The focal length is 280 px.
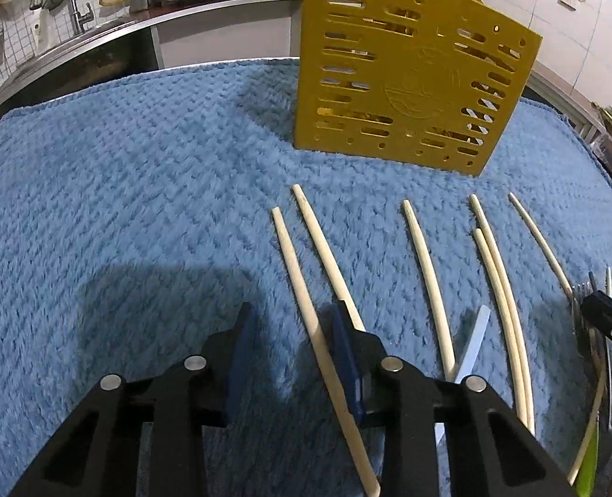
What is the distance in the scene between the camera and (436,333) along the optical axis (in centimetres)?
12.7

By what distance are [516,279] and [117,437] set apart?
20.9 centimetres

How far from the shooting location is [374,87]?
149 mm

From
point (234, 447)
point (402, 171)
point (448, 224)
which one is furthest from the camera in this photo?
point (402, 171)

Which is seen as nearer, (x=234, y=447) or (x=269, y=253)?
(x=234, y=447)

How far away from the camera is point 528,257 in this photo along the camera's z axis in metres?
0.158

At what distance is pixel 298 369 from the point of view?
11.4 centimetres

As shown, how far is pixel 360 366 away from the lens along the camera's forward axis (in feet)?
0.252

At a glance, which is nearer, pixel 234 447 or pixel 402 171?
pixel 234 447

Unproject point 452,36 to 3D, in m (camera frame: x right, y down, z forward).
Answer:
(0.085, -0.118, 0.111)

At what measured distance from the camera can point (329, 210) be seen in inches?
6.40

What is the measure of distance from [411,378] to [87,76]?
1.043 meters

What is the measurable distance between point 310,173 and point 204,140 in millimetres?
85

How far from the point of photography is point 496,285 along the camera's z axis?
0.458 ft

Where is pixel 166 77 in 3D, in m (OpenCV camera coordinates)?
(-0.160, -0.199, 0.258)

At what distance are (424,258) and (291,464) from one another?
0.120m

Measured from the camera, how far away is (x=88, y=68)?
0.556 metres

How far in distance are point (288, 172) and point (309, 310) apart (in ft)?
0.304

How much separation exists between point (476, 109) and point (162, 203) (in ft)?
0.696

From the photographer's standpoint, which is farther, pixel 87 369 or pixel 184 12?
pixel 184 12

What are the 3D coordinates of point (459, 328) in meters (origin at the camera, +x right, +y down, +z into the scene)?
(0.080, 0.042, 0.129)

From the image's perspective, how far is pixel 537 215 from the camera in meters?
0.183

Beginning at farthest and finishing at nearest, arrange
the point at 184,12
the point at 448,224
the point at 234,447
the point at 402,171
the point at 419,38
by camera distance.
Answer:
the point at 184,12 > the point at 402,171 > the point at 448,224 > the point at 419,38 > the point at 234,447
